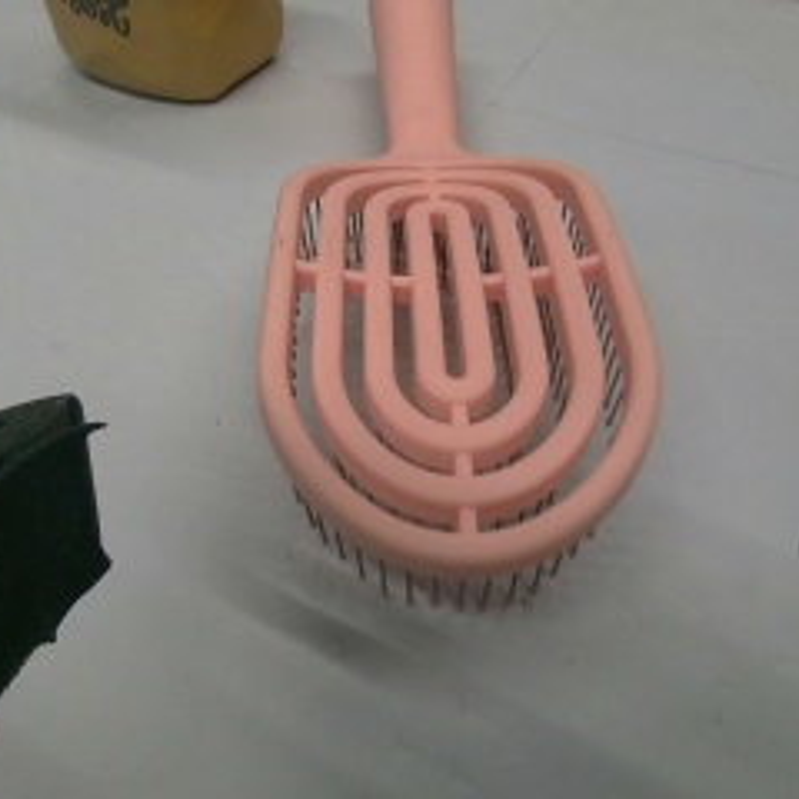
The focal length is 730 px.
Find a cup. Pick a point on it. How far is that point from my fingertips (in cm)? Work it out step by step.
Where the fingertips would meet: at (445, 441), depth: about 11.2 cm
Cup: at (164, 41), depth: about 23.8 cm
Forward = object depth - fingertip depth = 23.8 - 11.2 = 12.6 cm
Right of the fingertips: about -8.3 cm
Down from the fingertips: about -12.5 cm
Straight-line distance = sqrt(forward^2 + right^2 + down^2) = sqrt(12.6^2 + (-8.3)^2 + (-12.5)^2) = 19.6 cm
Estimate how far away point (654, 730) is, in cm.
12.1
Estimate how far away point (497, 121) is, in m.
0.25
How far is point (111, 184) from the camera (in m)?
0.23
